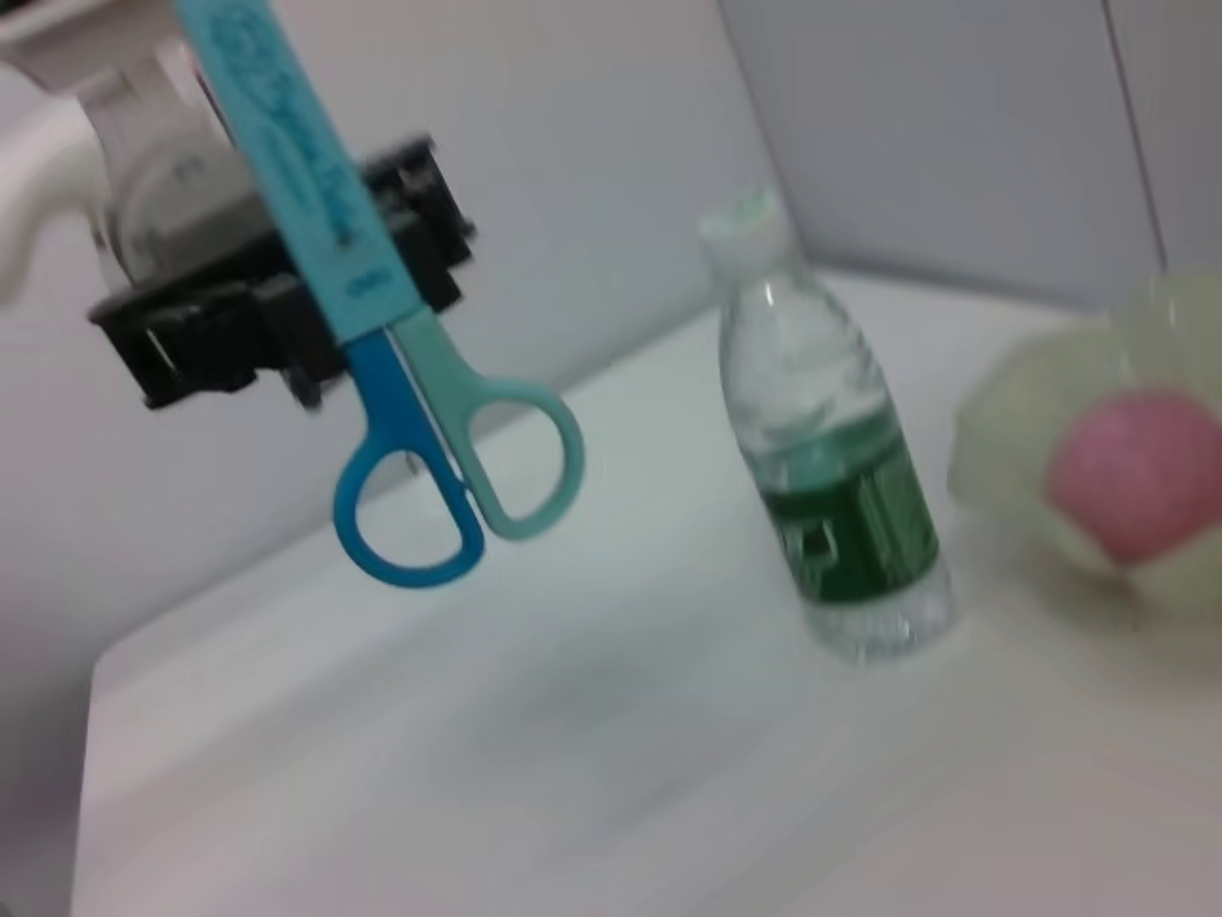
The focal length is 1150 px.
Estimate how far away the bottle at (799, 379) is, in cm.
44.0
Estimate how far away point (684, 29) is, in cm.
87.9
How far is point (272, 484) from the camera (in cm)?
84.8
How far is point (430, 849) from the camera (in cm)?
46.1
